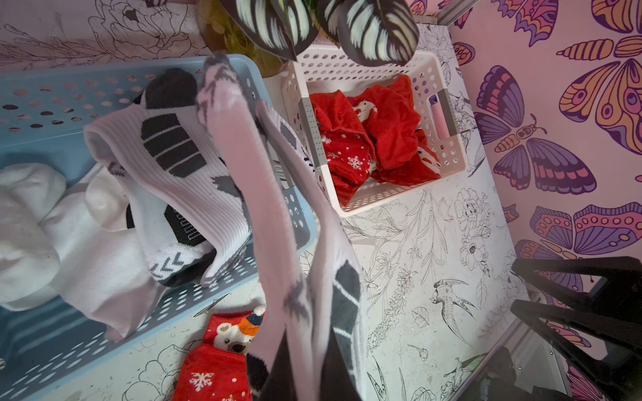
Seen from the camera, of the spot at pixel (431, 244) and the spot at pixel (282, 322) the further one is the spot at pixel (431, 244).
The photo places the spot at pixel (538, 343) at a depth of 0.562 m.
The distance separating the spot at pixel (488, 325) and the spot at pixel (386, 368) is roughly 0.295 m.
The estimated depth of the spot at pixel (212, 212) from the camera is 0.228 m.
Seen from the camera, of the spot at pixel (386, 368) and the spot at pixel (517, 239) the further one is the spot at pixel (517, 239).
